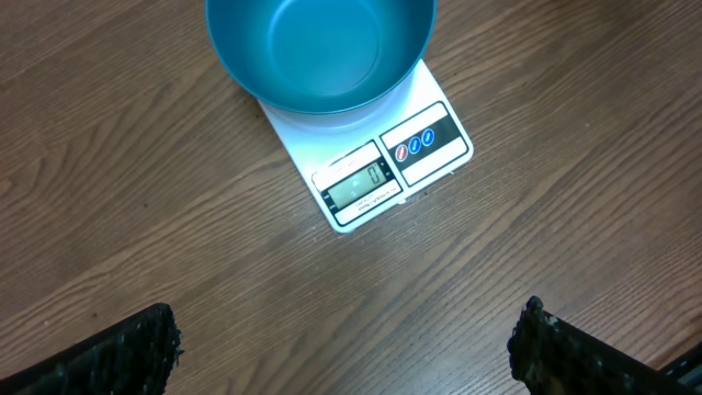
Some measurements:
If the jaws kept going straight ahead, would they pass within 1.1 inches of the blue bowl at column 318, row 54? Format: JSON
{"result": false}

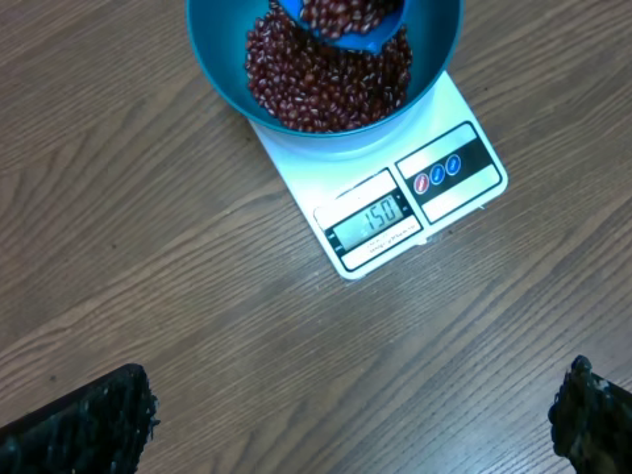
If the jaws kept going straight ahead, would they pass within 1 inch of the scale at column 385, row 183? Format: JSON
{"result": false}

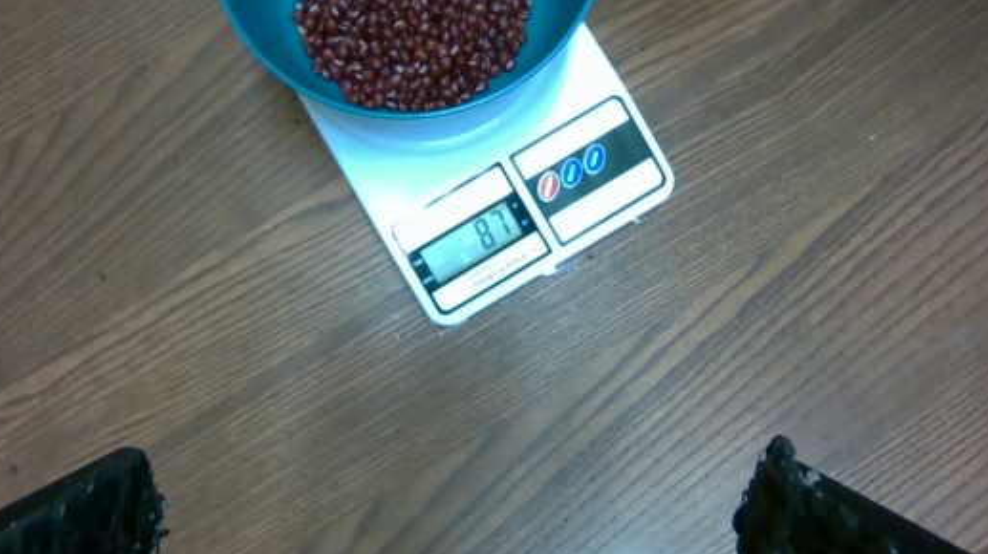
If the jaws kept going straight ahead, would they pass within 0.7 inches of the white scale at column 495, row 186? Format: JSON
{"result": false}

